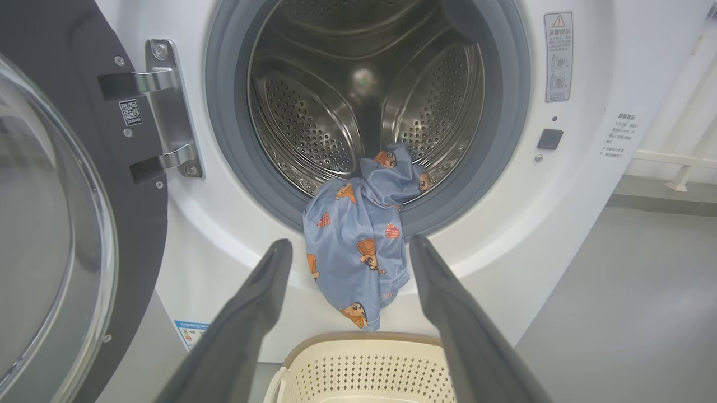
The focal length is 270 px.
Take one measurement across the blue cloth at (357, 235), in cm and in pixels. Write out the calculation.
Actual span ≈ 24.4 cm
Endpoints: (342, 313), (373, 159)
Apparent span = √((373 - 342)² + (313 - 159)²) = 157 px
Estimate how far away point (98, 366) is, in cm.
23.4
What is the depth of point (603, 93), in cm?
26.2
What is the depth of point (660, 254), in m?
0.912
